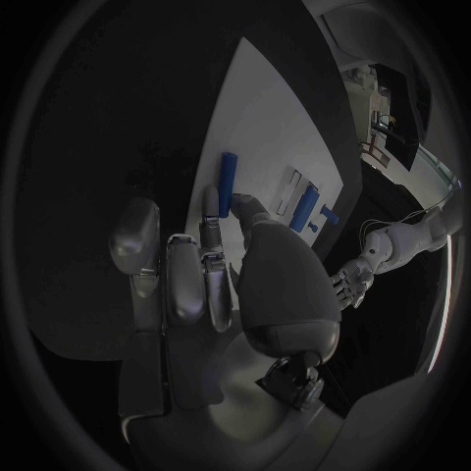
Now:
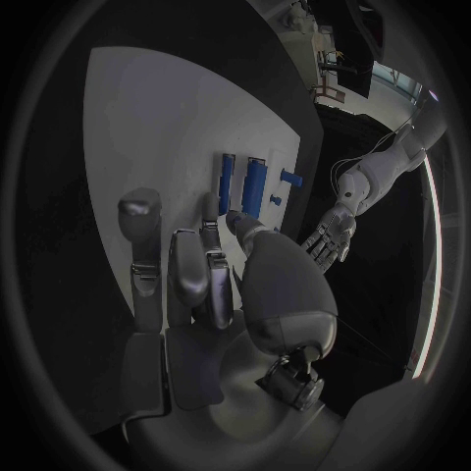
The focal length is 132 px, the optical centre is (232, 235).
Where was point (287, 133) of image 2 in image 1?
[335, 176]
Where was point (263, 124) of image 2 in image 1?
[321, 160]
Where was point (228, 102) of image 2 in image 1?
[305, 133]
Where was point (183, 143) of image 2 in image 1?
[273, 147]
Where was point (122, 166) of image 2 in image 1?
[232, 135]
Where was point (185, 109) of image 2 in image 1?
[281, 123]
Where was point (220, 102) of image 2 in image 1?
[301, 130]
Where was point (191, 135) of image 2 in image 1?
[279, 144]
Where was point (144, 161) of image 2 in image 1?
[247, 142]
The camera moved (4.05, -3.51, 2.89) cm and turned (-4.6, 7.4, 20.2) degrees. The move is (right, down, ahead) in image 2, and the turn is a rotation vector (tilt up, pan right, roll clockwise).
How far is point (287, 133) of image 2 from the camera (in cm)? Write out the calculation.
In image 1: (335, 176)
Lens distortion: too large to triangulate
Depth: about 23.1 cm
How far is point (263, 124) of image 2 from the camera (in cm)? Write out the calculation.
In image 1: (321, 160)
Lens distortion: too large to triangulate
Depth: about 16.8 cm
